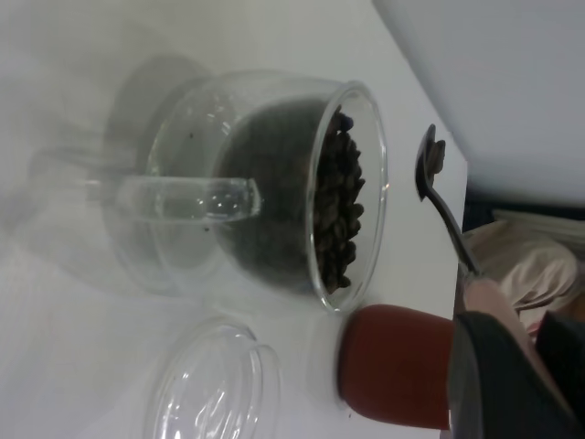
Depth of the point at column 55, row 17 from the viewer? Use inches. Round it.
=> I'd estimate 7 in.
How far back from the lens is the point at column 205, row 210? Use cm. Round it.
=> Its depth is about 17 cm.
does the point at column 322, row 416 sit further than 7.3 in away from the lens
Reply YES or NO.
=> YES
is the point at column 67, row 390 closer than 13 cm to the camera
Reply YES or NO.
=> NO
